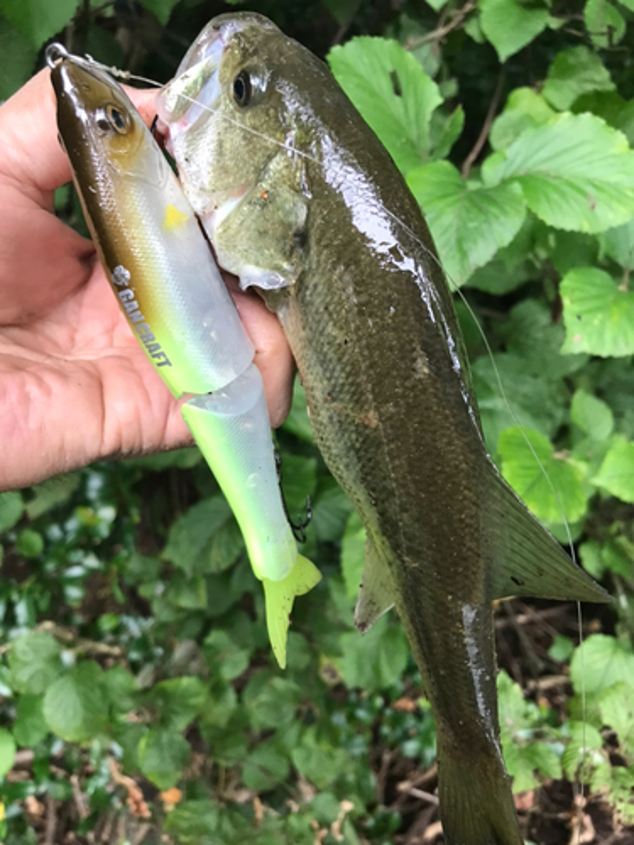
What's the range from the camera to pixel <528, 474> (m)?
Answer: 0.250
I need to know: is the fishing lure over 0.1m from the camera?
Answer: Yes
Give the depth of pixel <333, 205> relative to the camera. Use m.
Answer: 0.186
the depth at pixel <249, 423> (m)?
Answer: 0.186
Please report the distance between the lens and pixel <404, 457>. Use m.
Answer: 0.187
